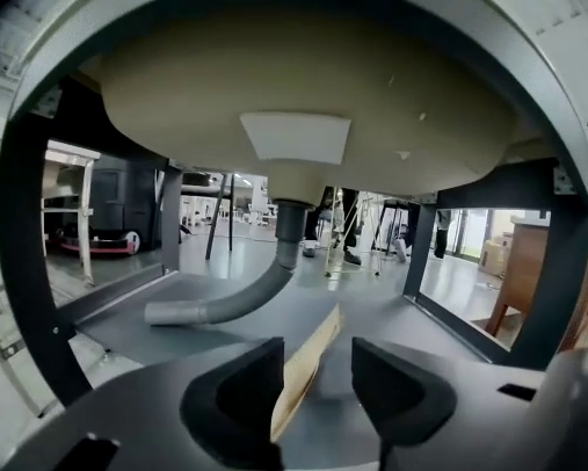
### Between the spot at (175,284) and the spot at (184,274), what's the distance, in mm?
It's about 70 mm.

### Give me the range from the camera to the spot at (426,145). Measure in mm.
About 114 mm from the camera.

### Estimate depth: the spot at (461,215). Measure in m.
Depth: 3.504 m.

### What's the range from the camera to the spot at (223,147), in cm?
The spot at (223,147) sits about 17.5 cm away.

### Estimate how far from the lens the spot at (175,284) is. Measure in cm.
Around 32.8 cm.

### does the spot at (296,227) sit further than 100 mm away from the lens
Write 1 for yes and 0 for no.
1

